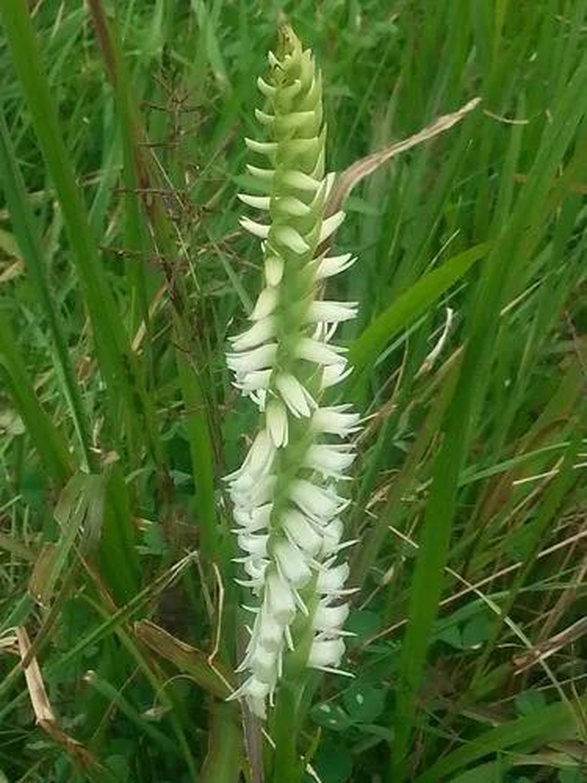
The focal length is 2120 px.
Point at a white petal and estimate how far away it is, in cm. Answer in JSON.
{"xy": [315, 500], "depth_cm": 38.7}
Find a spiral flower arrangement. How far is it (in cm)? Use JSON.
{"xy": [293, 390], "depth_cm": 37.3}
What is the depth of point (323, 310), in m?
0.372
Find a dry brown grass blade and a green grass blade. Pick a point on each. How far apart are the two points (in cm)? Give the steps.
Dry brown grass blade: at (390, 154), depth ≈ 49.1 cm
Green grass blade: at (410, 306), depth ≈ 46.2 cm
Gap in the image plane ≈ 3.6 cm
Depth gap = 49.1 − 46.2 = 2.9 cm
Total distance = √(gap in the image plane² + depth gap²) = √(3.6² + 2.9²) = 4.6 cm
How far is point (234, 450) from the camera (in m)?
0.533
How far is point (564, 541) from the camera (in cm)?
53.4
